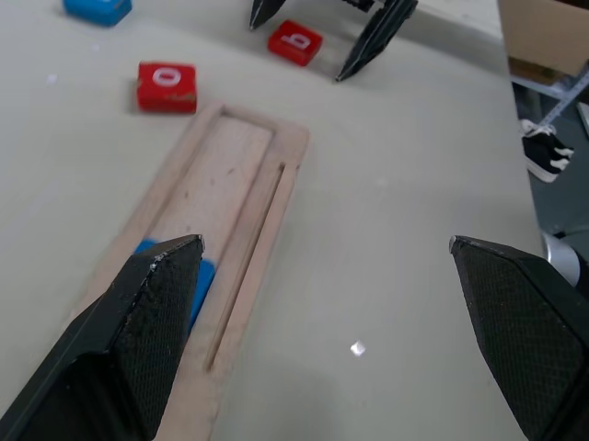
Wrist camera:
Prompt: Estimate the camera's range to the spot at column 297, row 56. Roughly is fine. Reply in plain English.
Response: About 24 centimetres.

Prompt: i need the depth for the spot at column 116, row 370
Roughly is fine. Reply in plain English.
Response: 6 centimetres from the camera.

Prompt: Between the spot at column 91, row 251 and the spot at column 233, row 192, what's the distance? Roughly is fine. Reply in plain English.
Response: 6 centimetres or so.

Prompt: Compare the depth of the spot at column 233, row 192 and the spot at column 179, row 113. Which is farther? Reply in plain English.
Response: The spot at column 179, row 113, I'd say.

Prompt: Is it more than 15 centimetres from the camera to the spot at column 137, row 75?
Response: yes

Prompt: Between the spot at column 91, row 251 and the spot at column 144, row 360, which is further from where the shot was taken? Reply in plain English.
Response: Probably the spot at column 91, row 251.

